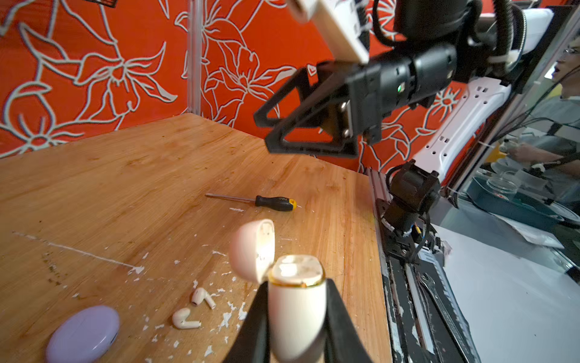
The depth gap between the open case at (294, 314) and the farther point at (352, 79) is 3.4 inches.
The estimated depth of the point at (408, 91) from the camera is 7.9 inches.
Of the pair the point at (483, 45) and the point at (361, 56), the one farther out is the point at (483, 45).
Comparing the point at (200, 125) with the point at (56, 113), the object at greater depth is the point at (200, 125).
The point at (214, 179) has a depth from the camera of 18.8 inches.
distance from the open case at (294, 314) to the point at (352, 79) is roughly 5.7 inches
